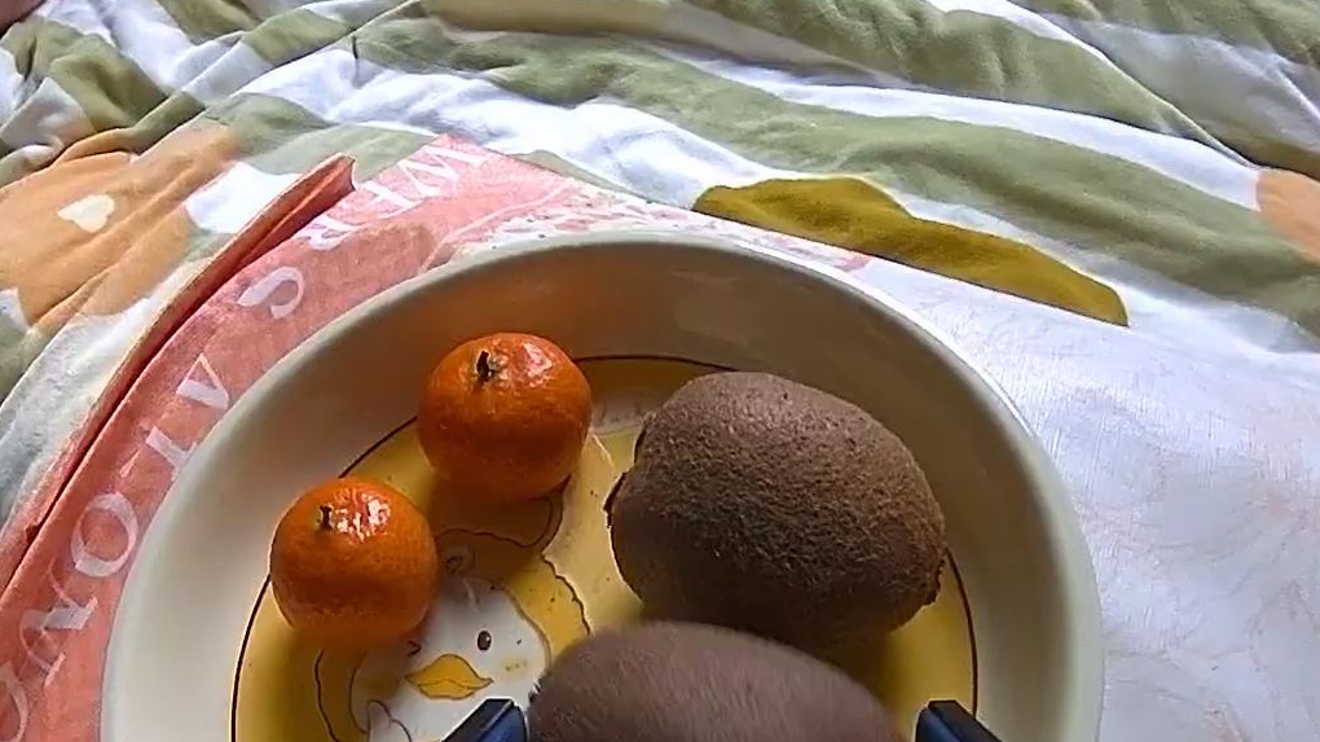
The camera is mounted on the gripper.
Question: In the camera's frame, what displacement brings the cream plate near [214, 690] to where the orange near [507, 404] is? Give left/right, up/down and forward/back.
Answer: right by 6.8 cm, up by 6.3 cm and forward by 0.9 cm

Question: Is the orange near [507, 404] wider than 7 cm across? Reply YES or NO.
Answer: NO

